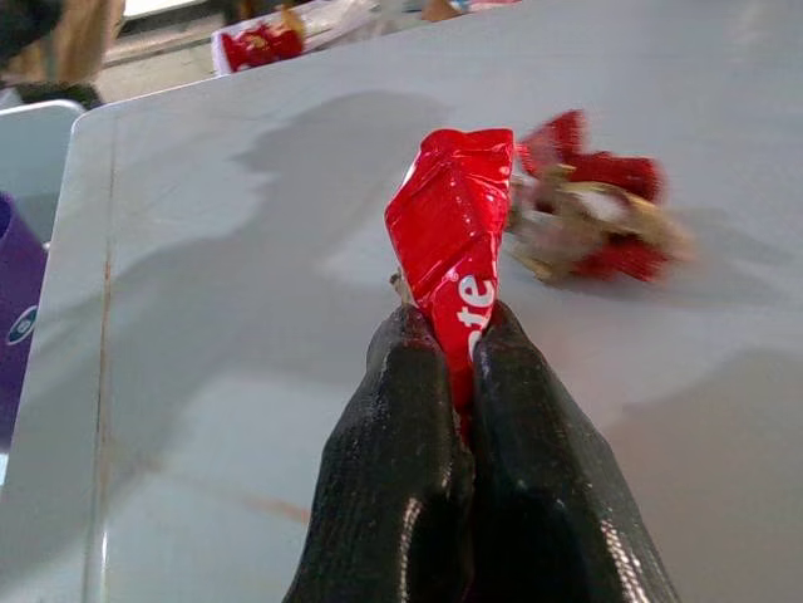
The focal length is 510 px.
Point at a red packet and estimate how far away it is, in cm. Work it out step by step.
Pixel: (447, 212)
Edges: (398, 257), (496, 271)
Apparent span = sqrt((496 - 398)^2 + (271 - 257)^2) = 99 px
Physical span ≈ 1.8 cm
Depth = focal length * physical span / apparent span = 510 * 1.8 / 99 = 9.3 cm
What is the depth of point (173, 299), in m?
0.22
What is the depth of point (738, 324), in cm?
15.7
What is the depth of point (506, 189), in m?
0.09
